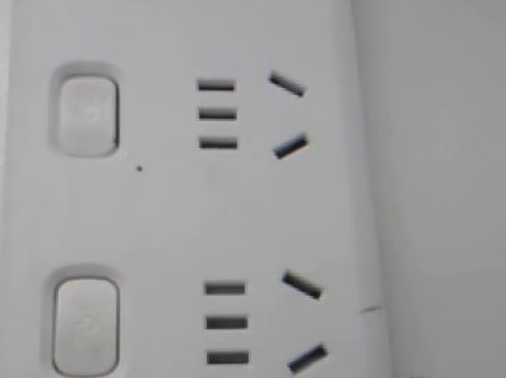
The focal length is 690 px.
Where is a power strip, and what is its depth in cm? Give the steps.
Position in the image: (193, 361)
Endpoints: (4, 244), (375, 244)
Size in the image = 375 - 4 = 371 px
Actual size ≈ 7.0 cm
Distance = focal length * actual size / size in the image = 690 * 7.0 / 371 = 13.0 cm
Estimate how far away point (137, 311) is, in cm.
12.4
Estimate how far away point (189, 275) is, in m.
0.127
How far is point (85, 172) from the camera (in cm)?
13.3
